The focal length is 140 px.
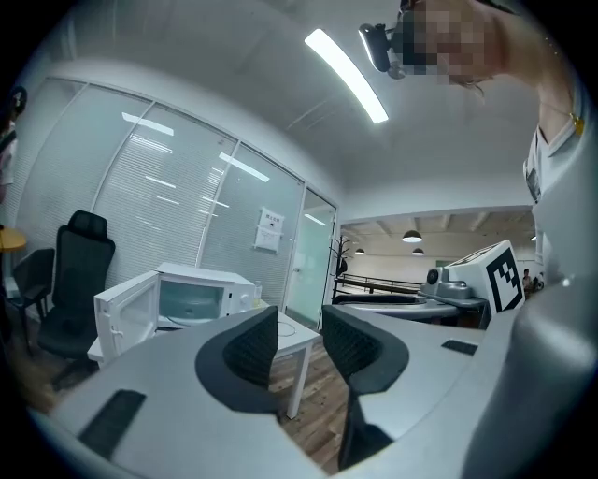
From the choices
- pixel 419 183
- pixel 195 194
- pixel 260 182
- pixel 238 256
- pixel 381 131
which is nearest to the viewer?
pixel 195 194

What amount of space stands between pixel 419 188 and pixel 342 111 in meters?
1.746

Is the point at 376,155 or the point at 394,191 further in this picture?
the point at 376,155

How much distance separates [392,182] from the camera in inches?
82.22

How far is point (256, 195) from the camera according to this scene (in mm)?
1510

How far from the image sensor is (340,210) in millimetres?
2670

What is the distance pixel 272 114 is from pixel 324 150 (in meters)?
1.157

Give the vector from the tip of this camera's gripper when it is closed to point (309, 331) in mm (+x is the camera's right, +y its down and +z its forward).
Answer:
(48, 495, 621)

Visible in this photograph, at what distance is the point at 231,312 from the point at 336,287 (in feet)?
6.392

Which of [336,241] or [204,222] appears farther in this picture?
[336,241]

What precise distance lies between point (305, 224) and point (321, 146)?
1.569m

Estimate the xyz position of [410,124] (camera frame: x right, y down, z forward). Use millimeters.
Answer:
(1918, -1963, 1663)

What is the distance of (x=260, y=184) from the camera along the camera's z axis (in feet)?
5.059

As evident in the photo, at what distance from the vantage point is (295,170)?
1.908 metres

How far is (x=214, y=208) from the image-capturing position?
120.5 cm

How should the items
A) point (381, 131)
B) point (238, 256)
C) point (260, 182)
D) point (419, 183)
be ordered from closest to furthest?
point (238, 256) < point (260, 182) < point (419, 183) < point (381, 131)

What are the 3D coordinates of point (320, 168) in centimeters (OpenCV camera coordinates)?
(36.2, -120.2, 229.8)

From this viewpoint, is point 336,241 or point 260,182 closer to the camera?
point 260,182

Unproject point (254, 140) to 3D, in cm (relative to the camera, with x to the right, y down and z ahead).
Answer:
(-55.2, -117.8, 146.9)

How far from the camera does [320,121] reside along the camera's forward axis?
2.030 metres

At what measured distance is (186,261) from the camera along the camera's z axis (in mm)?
1022

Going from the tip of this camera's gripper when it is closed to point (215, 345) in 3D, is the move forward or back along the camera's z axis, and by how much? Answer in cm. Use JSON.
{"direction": "back", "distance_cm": 5.8}

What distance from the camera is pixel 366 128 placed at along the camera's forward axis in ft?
6.594

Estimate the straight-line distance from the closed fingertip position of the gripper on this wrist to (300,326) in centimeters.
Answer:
83.1

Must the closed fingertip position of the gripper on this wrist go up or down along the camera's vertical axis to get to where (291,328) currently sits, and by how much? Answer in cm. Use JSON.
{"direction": "down", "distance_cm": 47.6}

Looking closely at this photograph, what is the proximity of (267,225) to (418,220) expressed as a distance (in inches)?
212.55

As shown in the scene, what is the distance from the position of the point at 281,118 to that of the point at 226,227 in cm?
181.1
